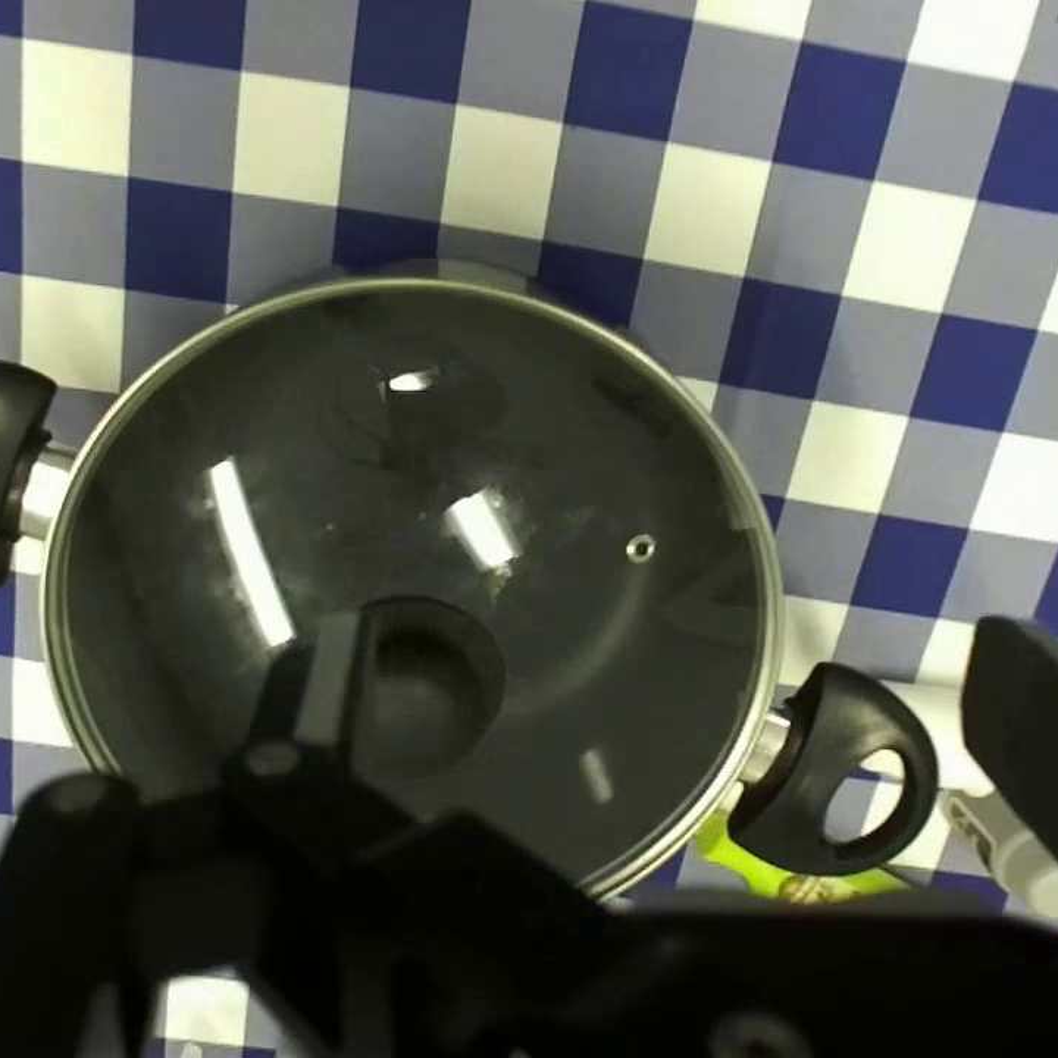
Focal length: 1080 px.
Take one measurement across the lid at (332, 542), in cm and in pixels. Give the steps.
Actual size ≈ 23.8 cm
Opposite edges: (70, 487), (773, 637)
Apparent size = √((773 − 70)² + (637 − 487)²) = 719 px
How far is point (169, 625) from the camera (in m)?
0.435
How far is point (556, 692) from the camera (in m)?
0.446
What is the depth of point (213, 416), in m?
0.408
